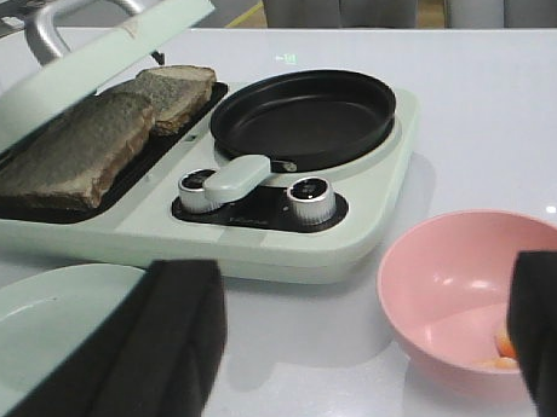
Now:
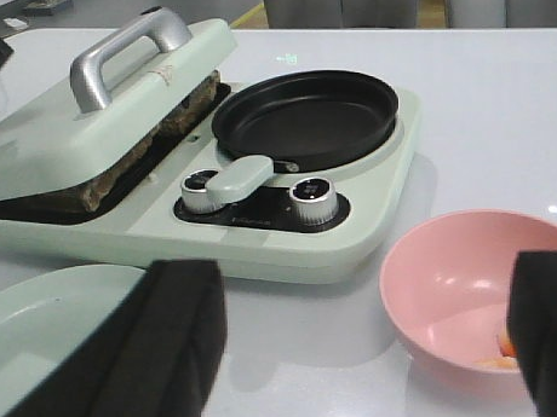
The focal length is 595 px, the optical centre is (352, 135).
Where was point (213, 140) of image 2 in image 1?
[211, 140]
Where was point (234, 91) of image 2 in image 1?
[232, 90]
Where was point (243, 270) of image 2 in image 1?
[242, 269]
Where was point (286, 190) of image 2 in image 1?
[284, 190]
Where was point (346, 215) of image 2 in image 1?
[344, 215]
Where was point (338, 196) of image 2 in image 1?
[336, 196]
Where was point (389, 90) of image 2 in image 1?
[387, 89]
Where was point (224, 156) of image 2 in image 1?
[222, 156]
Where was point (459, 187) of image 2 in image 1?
[457, 188]
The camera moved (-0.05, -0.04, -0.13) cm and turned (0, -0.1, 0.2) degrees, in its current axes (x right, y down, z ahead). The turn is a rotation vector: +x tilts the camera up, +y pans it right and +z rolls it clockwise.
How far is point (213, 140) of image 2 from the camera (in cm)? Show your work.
In image 1: (211, 140)
Lens distortion: small
Without the rotation = (211, 140) rotated by (0, 0.1, -0.2) degrees = (212, 140)
Disparity in x = 212 − 213 = -1 px, too small to triangulate
Depth by eye ≈ 52.6 cm
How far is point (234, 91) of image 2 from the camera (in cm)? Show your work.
In image 1: (232, 90)
Lens distortion: small
Without the rotation = (232, 90) rotated by (0, 0.1, -0.2) degrees = (233, 90)
Disparity in x = 233 − 234 = -1 px, too small to triangulate
Depth by eye ≈ 62.1 cm
